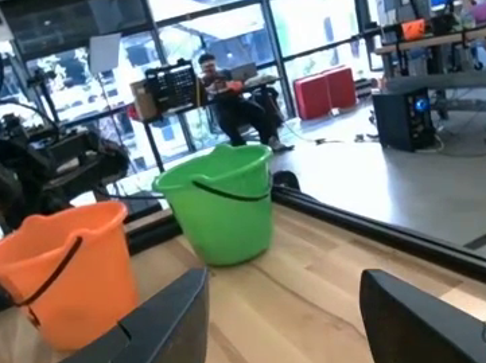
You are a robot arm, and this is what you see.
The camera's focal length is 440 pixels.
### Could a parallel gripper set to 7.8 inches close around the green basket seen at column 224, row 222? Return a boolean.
True

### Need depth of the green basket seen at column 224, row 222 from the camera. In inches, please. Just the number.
21.8

